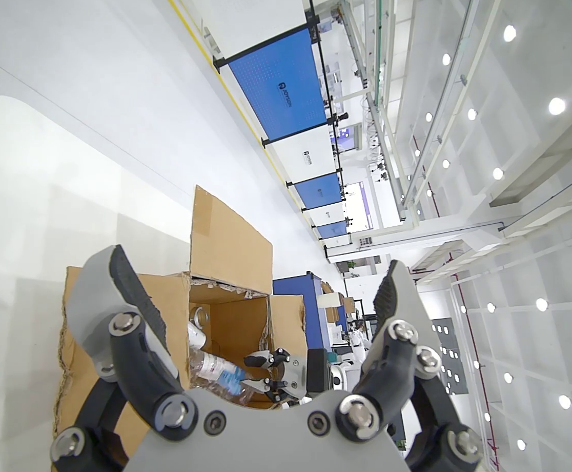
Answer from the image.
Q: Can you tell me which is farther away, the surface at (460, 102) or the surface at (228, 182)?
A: The surface at (460, 102).
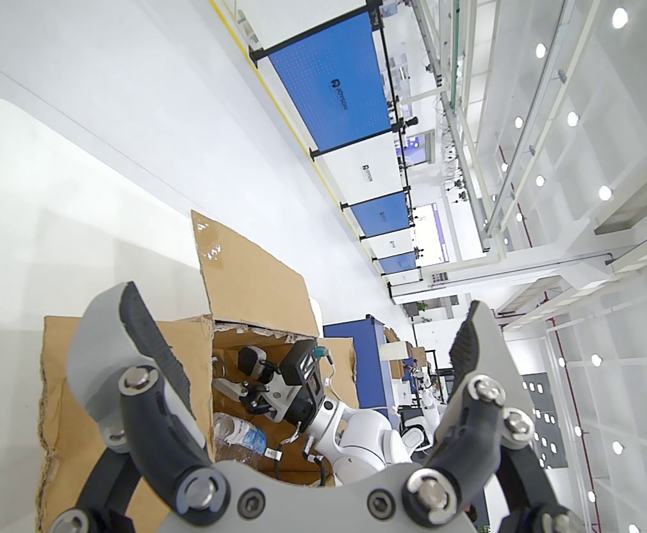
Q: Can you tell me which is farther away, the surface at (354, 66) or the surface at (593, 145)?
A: The surface at (593, 145).
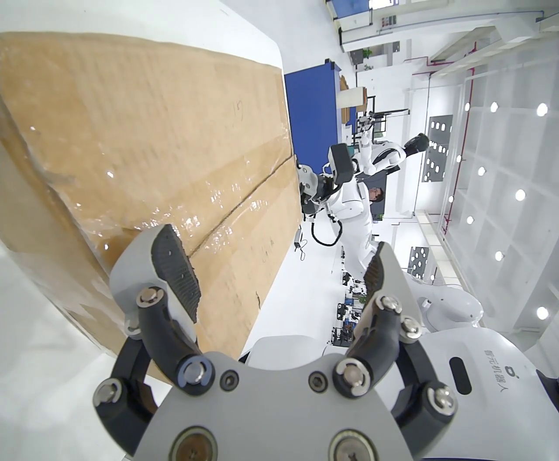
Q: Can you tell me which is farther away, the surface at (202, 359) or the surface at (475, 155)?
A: The surface at (475, 155).
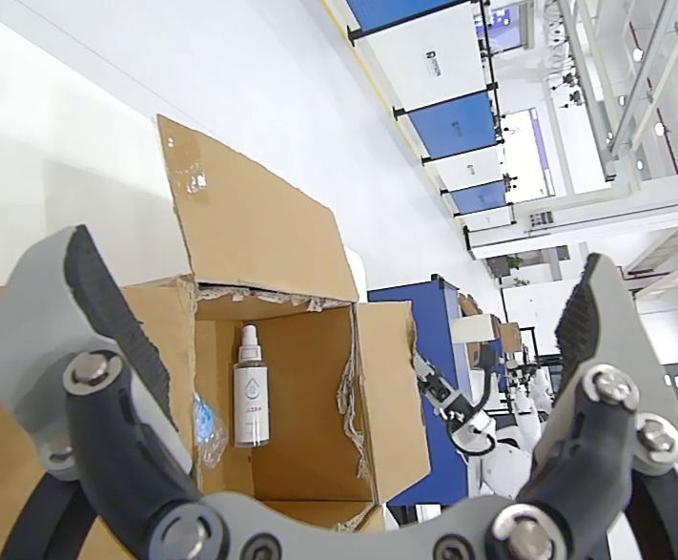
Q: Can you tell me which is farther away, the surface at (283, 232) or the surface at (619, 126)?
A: The surface at (619, 126).
